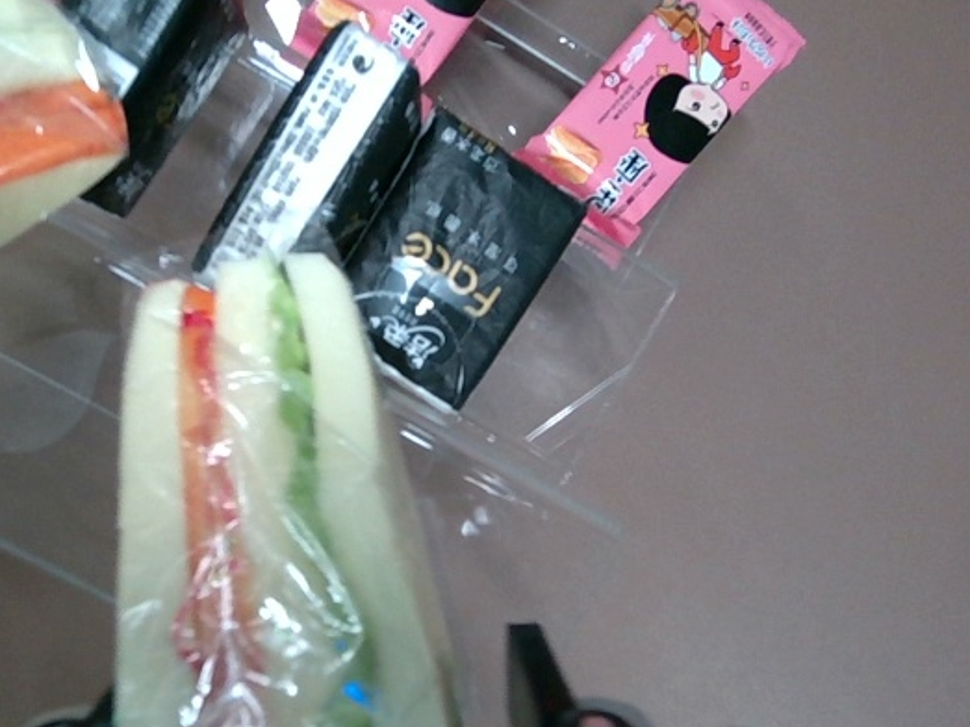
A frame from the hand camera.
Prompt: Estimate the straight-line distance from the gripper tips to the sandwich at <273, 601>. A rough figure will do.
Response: Close to 49 millimetres.

